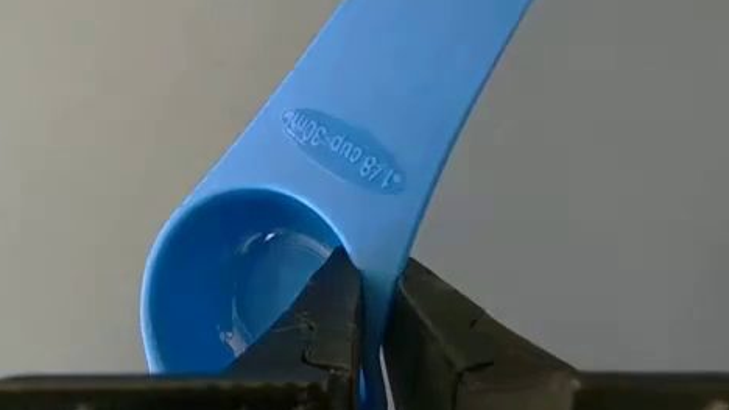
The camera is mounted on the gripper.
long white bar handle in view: No.
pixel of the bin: No bin visible.
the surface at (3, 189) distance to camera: 23.0 cm.
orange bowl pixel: Orange bowl not found.
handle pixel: (446, 36)
